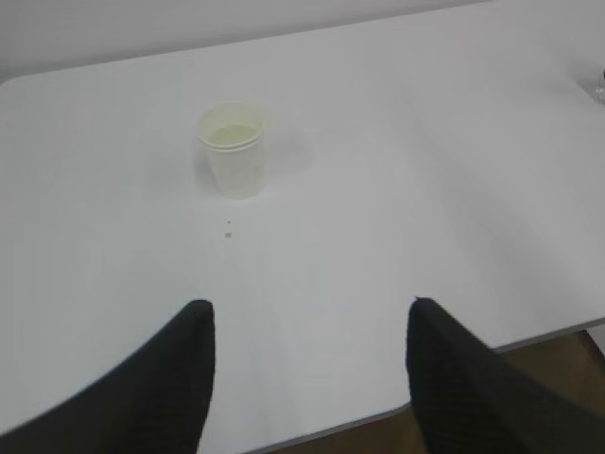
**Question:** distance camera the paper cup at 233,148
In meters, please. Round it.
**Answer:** approx. 0.46 m

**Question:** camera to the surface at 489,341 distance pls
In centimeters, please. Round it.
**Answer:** approx. 40 cm

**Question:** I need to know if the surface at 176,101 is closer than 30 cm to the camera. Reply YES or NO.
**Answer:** NO

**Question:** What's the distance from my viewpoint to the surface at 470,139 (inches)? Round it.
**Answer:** approx. 22 in

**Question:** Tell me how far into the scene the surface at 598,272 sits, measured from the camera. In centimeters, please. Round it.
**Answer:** approx. 44 cm

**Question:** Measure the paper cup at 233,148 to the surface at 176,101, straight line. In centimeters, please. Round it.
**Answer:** approx. 24 cm

